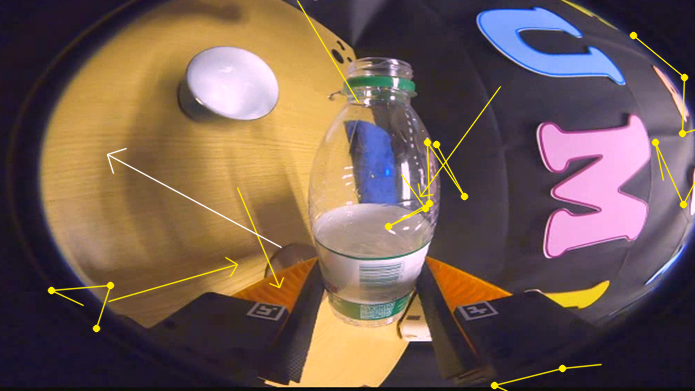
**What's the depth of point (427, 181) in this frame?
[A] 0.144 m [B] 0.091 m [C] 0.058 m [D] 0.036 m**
[B]

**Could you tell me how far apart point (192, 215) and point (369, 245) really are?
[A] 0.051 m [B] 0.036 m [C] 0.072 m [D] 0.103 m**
[D]

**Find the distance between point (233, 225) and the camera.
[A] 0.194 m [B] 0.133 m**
[B]

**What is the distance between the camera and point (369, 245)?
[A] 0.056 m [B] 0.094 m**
[B]

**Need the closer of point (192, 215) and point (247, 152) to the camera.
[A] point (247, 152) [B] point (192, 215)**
[B]

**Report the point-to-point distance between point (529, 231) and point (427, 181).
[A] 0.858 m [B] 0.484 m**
[B]

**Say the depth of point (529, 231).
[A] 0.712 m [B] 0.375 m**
[B]

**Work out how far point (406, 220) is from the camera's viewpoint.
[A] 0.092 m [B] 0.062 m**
[A]

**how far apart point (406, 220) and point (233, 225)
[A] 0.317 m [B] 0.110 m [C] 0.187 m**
[B]

